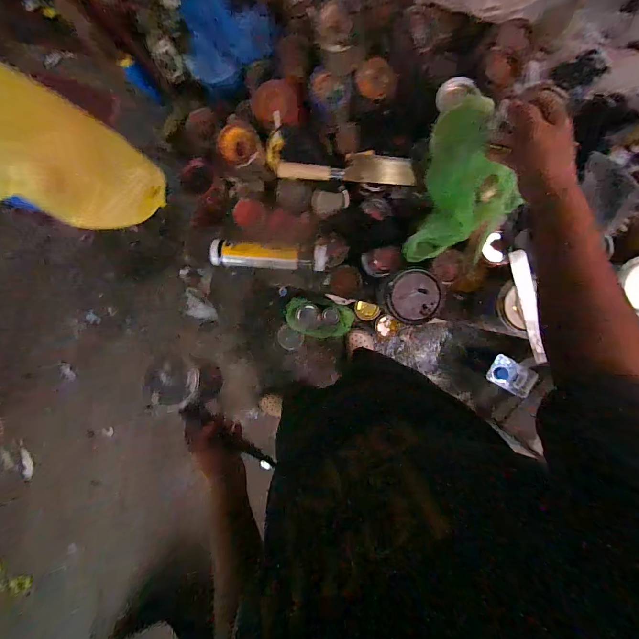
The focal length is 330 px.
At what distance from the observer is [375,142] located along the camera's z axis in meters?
0.625

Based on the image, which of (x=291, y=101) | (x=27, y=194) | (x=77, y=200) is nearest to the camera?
(x=27, y=194)

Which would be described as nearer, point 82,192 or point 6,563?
point 82,192

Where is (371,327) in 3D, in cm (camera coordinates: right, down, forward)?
(22.7, 3.6, 142.4)

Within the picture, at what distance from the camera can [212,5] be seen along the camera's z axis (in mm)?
607

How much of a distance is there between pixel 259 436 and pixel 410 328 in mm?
810

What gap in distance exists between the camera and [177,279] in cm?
149.9

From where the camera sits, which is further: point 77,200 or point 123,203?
point 123,203

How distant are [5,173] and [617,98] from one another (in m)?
0.905

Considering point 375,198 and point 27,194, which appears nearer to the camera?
point 27,194

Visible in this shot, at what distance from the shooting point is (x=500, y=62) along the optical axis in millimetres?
528

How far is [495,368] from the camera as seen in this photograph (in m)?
1.210

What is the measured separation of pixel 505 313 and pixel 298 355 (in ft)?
3.210

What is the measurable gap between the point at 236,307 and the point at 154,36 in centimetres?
99.8

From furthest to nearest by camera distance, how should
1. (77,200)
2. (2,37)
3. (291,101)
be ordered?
(2,37)
(291,101)
(77,200)

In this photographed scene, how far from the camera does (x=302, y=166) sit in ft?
2.045

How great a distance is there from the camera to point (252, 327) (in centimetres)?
149.7

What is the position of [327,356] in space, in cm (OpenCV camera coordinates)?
(3.6, 15.9, 143.1)

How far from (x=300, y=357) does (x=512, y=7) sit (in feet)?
3.947

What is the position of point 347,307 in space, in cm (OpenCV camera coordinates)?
(11.1, -4.9, 132.6)

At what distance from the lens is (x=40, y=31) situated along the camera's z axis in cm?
127.8

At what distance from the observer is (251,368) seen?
1506 millimetres
